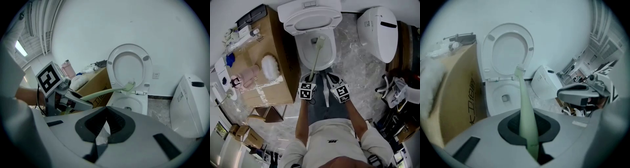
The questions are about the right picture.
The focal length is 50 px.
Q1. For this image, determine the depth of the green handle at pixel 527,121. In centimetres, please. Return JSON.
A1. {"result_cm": 6.4}

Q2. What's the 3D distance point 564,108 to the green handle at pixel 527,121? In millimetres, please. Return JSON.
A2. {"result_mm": 1676}

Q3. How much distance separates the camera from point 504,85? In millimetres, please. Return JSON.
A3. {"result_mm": 466}

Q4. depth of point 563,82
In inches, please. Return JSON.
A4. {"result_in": 63.8}

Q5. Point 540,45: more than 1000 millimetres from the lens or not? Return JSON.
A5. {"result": false}

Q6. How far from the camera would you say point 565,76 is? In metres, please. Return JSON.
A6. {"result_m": 1.812}

